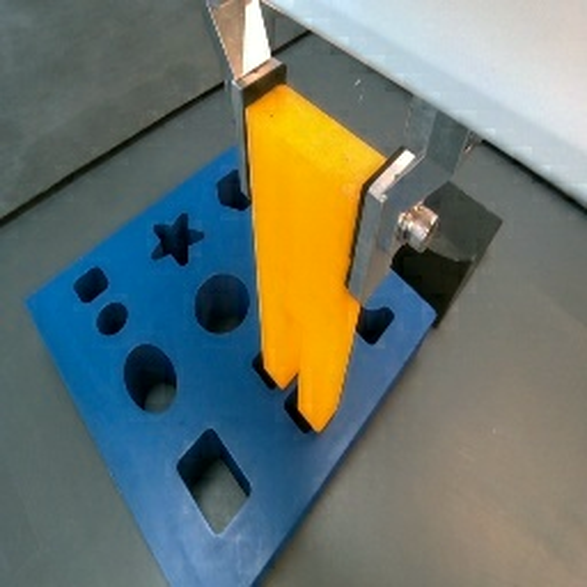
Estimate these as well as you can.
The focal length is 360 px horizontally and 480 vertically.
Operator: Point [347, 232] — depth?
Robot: The distance from the camera to point [347, 232] is 11.5 centimeters.
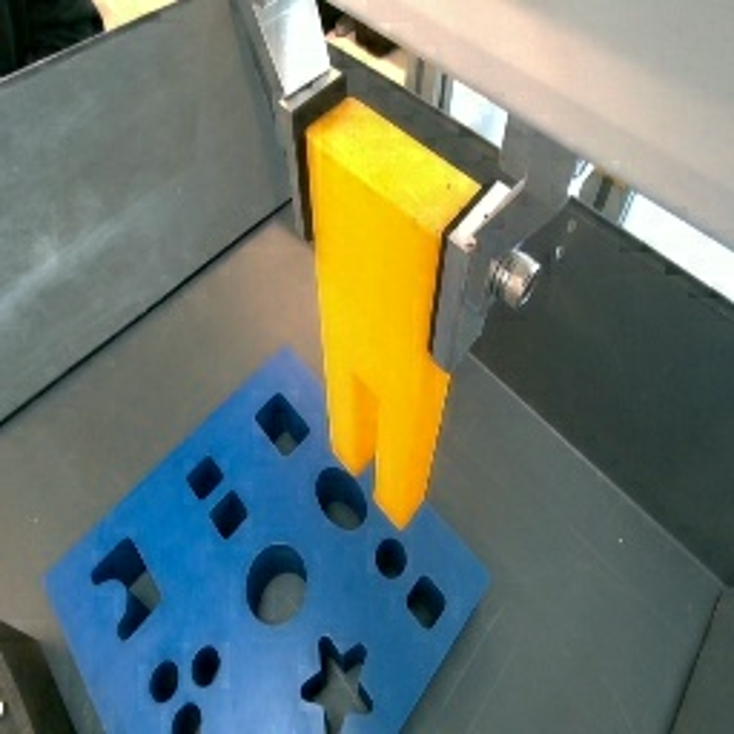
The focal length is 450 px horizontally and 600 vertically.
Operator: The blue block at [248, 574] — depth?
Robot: The distance from the camera to the blue block at [248, 574] is 31.3 centimeters.
